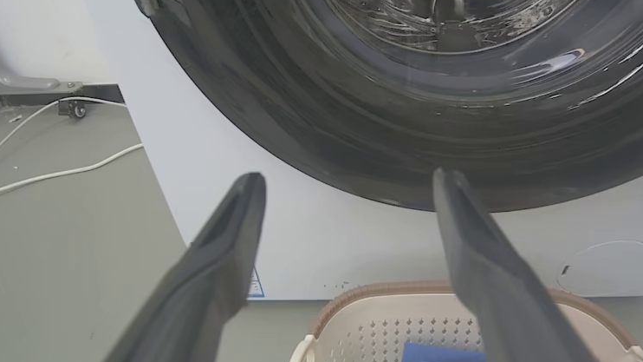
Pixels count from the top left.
Camera-to-surface at 92,68 range? No need to be exact. -> 42 inches
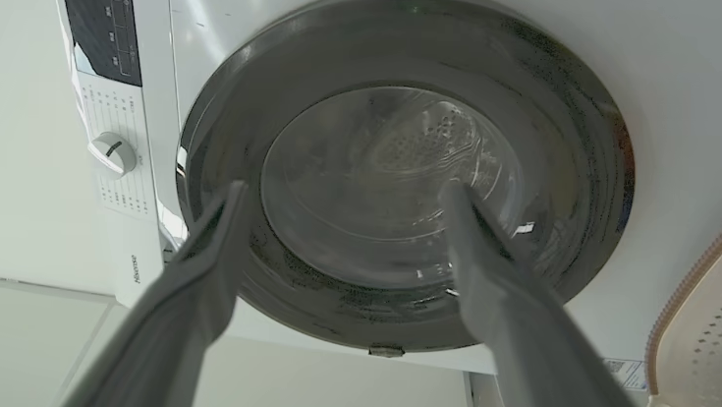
Camera-to-door at pixel 403,166 range? No need to be exact. -> 23 inches
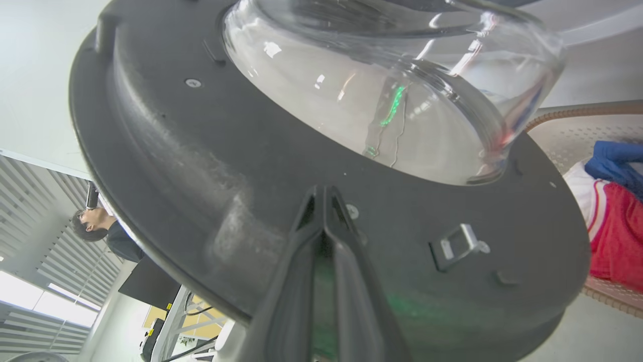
Camera-to-surface at 595,170 range? No need to be exact. -> 14 inches
